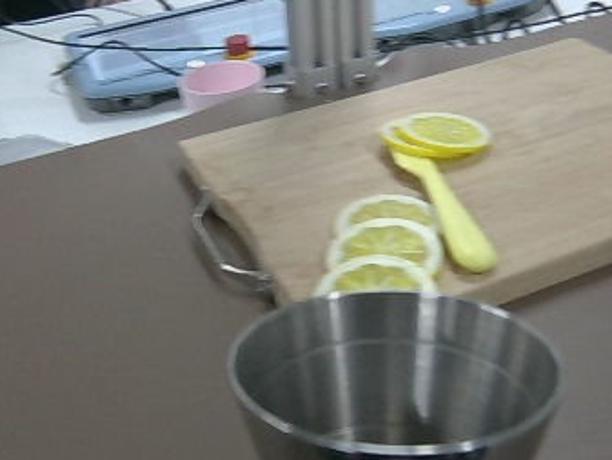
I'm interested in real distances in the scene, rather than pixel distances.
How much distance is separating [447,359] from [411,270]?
0.882 ft

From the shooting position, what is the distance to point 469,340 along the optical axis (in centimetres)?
13.8

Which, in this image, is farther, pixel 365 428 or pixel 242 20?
pixel 242 20

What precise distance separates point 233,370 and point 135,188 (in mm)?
451

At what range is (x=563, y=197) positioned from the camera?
468mm

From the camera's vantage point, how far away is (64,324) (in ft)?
1.445

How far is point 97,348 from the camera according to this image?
42.3 centimetres

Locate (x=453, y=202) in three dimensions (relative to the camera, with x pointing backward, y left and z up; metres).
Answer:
(-0.456, -0.080, 0.015)

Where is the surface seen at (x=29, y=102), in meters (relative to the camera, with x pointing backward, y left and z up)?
(-0.961, 0.313, 0.144)

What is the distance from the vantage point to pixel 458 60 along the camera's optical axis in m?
0.673

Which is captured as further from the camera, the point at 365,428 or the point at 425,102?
the point at 425,102

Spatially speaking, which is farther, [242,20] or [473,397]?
[242,20]

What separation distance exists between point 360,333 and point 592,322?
0.294 m

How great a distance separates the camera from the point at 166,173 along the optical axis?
0.567 meters

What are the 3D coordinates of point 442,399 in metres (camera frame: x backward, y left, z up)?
(-0.139, -0.022, -0.028)

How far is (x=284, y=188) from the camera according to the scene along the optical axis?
1.647ft

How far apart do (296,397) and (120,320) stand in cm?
31.9

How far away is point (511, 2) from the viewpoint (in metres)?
1.021

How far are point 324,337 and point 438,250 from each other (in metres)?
0.290

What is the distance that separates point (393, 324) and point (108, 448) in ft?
0.844

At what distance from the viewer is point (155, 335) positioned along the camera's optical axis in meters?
0.427

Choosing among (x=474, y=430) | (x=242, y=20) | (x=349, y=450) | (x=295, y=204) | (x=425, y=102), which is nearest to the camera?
(x=349, y=450)

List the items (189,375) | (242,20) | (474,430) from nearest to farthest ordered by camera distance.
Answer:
(474,430) → (189,375) → (242,20)
